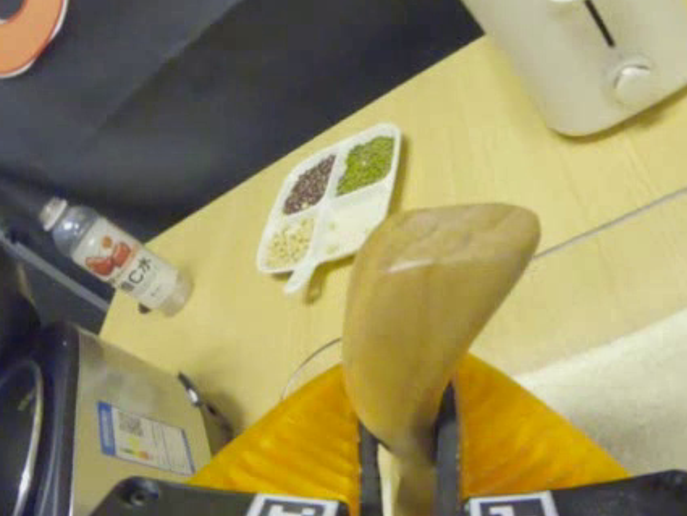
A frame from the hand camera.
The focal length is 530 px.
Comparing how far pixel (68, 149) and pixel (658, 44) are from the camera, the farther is pixel (68, 149).
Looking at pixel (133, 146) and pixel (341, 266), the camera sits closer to pixel (341, 266).
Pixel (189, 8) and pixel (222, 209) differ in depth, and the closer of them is pixel (189, 8).
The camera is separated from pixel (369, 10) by 55.7 centimeters.
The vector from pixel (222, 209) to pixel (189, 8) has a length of 30.0 centimeters.
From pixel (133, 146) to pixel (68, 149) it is 12.5 centimeters.
